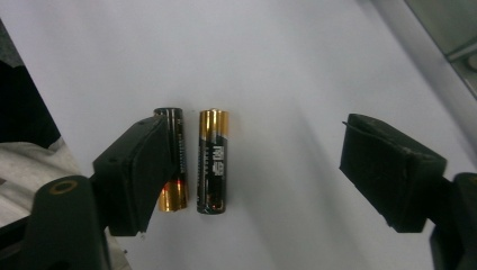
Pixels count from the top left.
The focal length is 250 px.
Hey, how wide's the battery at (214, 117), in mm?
Looks like 14 mm.

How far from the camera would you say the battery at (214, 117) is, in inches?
About 4.6 in.

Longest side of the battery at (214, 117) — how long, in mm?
It measures roughly 50 mm.

